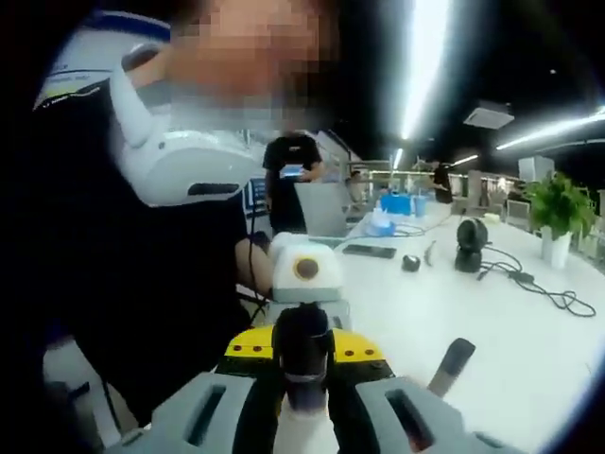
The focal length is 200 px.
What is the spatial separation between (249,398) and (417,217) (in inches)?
55.13

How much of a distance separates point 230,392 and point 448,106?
4.021 meters

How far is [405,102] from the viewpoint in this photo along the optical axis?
263.5 cm

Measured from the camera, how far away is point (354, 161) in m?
5.057

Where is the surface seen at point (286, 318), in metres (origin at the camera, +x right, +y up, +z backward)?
(-0.014, -0.048, -0.106)

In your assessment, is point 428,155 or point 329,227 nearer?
point 329,227

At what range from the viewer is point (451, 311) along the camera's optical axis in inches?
10.61

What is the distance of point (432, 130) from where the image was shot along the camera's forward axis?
3460 millimetres

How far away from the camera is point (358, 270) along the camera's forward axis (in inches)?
19.36

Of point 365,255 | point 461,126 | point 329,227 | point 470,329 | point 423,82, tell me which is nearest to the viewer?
point 470,329

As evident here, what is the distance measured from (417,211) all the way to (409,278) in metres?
0.966

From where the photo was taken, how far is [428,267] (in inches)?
18.48

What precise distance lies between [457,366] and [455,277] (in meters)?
0.356

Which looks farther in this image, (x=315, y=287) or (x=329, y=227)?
(x=329, y=227)

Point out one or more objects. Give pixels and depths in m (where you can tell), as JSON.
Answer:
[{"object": "person", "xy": [293, 180]}, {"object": "plant", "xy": [557, 213]}, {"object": "cable", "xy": [526, 277]}, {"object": "laptop", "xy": [327, 213], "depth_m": 1.438}]

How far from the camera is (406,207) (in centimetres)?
130.7

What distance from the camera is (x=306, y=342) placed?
0.092 meters

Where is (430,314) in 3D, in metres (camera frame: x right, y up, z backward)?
(0.202, -0.138, -0.277)
